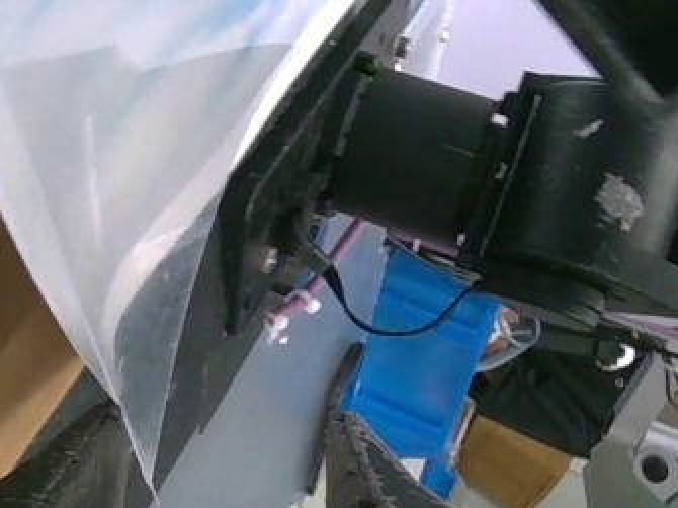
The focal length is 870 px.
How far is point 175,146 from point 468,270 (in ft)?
0.524

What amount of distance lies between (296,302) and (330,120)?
0.412ft

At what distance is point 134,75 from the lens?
0.170 metres

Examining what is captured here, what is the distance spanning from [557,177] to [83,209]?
0.630 feet

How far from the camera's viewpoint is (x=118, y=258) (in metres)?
0.188

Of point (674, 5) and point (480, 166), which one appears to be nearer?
point (674, 5)

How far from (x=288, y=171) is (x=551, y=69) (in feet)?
1.281

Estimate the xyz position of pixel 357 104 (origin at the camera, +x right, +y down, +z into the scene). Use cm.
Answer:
(0.6, -5.8, 34.1)

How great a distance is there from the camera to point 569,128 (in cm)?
31.4

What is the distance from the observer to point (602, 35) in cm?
10.9

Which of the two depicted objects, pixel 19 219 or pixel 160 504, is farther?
pixel 160 504

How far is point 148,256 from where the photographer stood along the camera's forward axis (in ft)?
0.673

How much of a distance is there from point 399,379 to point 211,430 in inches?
21.50

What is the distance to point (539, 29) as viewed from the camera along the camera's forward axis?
2.092ft

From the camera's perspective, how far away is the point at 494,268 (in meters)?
0.325

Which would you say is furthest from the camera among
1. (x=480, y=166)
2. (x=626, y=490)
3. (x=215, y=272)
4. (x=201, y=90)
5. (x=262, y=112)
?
(x=626, y=490)

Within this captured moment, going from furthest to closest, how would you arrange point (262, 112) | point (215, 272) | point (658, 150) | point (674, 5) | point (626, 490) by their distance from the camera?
1. point (626, 490)
2. point (658, 150)
3. point (215, 272)
4. point (262, 112)
5. point (674, 5)

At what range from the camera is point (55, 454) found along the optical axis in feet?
0.371

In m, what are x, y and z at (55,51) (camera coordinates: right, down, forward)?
(-0.046, -0.033, 0.140)

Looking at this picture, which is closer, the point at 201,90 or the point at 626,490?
the point at 201,90

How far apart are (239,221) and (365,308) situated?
49.7 cm

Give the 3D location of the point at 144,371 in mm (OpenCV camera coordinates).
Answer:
(-54, 32, 236)

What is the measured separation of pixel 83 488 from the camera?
0.343 feet
